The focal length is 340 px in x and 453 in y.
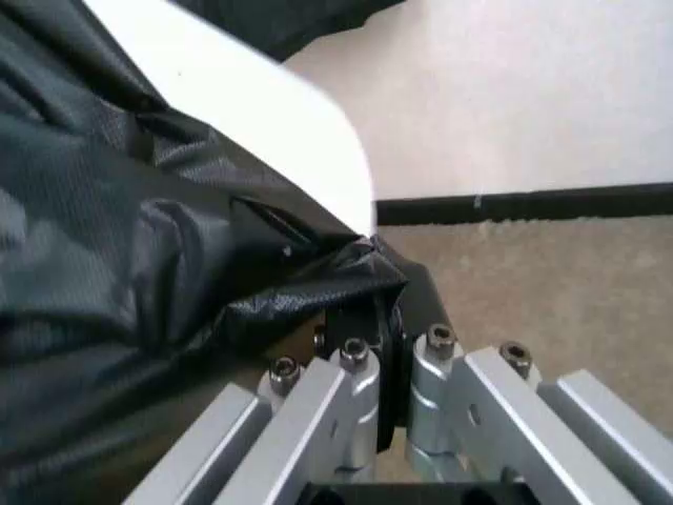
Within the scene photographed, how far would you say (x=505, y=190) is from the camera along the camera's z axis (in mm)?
575

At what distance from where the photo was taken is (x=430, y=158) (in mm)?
562

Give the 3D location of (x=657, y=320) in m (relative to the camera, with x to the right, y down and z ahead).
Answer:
(0.454, 0.070, 0.466)

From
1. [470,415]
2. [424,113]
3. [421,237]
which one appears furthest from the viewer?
[421,237]

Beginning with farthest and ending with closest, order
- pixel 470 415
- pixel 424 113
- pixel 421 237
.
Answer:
pixel 421 237 > pixel 424 113 > pixel 470 415

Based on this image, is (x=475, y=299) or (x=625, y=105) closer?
(x=625, y=105)

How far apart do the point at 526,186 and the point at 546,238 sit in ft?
0.266

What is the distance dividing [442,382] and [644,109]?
1.750 ft

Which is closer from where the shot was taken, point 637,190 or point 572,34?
point 572,34

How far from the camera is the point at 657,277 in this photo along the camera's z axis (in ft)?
1.607

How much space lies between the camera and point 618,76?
0.410 metres

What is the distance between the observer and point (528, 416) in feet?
0.208

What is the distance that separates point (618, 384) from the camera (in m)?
0.450

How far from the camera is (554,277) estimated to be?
54.7 cm

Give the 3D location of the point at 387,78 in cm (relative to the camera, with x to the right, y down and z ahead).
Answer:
(7.8, -18.6, 48.0)

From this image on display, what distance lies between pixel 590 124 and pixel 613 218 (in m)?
0.166

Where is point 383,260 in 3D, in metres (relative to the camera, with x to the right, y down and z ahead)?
(0.017, 0.002, 0.115)

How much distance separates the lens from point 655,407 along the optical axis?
0.426 meters

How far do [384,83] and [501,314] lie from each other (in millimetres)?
332

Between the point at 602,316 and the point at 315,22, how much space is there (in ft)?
1.660

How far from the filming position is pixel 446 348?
8.8 centimetres

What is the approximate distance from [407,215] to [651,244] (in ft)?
1.235

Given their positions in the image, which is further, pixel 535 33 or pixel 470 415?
pixel 535 33
